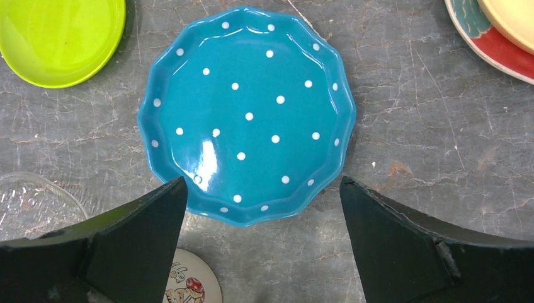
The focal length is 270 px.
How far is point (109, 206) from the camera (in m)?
0.283
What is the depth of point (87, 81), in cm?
29.4
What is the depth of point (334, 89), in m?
0.242
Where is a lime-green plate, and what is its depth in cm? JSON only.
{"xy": [60, 34], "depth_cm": 29.5}
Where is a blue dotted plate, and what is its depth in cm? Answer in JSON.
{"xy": [247, 117], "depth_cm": 25.8}
